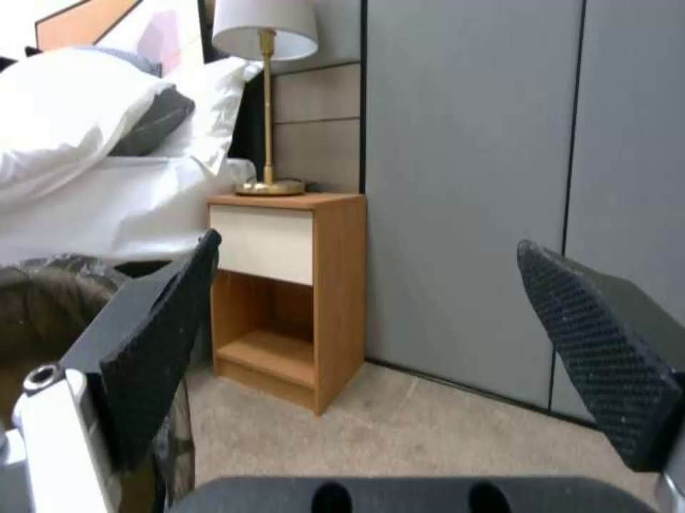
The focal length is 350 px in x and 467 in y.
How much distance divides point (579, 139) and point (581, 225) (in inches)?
5.85

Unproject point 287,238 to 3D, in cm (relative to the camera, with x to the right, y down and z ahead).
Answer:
(-14.2, -3.1, 85.9)

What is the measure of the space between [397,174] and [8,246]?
88.5cm

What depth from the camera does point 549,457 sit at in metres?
0.726

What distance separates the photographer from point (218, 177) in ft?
3.408

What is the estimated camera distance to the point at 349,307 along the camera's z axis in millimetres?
1010

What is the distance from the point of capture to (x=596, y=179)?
2.549 ft

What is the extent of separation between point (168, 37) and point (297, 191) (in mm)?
765

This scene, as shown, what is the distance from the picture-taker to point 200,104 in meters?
1.086

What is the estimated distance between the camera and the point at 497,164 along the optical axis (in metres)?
0.879

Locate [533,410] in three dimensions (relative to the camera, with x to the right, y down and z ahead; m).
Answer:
(0.487, 0.300, 0.889)

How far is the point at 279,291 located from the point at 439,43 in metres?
0.805

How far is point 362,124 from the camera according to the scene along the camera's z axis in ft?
3.456

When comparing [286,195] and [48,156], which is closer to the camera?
[48,156]

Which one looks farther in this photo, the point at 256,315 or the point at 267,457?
the point at 256,315

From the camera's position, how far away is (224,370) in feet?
3.439

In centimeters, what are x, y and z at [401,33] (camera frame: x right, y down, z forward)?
(15.7, -46.3, 96.0)

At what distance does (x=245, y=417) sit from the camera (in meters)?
0.873

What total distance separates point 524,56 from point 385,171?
1.343 ft

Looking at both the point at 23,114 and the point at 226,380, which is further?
the point at 226,380

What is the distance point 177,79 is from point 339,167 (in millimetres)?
602
